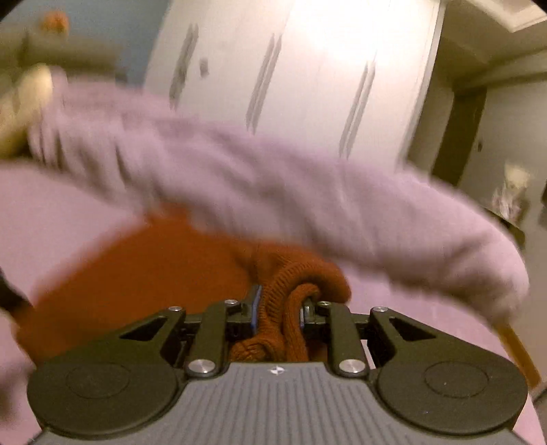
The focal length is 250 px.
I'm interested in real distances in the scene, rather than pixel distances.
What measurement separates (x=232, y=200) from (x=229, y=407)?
364mm

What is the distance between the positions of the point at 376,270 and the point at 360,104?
182.1 cm

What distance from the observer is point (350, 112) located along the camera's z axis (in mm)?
1813

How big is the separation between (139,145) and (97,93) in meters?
0.568

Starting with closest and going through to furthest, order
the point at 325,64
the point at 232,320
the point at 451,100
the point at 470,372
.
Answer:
the point at 470,372 → the point at 232,320 → the point at 325,64 → the point at 451,100

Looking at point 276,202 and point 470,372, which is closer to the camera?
point 470,372

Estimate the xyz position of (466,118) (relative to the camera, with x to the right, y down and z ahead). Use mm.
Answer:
(2423, -1475, 2377)

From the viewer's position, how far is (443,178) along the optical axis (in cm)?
281.6

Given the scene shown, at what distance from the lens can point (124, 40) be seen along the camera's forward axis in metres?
1.374

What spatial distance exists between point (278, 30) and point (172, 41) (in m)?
1.012

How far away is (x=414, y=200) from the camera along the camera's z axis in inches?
15.61

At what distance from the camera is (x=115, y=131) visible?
417 millimetres

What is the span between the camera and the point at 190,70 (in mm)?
1838

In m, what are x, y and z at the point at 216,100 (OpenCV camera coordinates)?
(-0.534, -1.137, 1.929)

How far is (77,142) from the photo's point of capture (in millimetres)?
394

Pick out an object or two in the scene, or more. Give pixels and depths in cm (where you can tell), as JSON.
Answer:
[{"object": "duvet", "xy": [274, 185], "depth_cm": 39.5}, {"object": "rust-brown knitted garment", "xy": [147, 267]}, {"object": "white wardrobe", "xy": [308, 75], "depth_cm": 175.4}]

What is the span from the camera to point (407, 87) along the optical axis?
5.350ft

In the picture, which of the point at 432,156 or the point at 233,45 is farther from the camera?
the point at 432,156
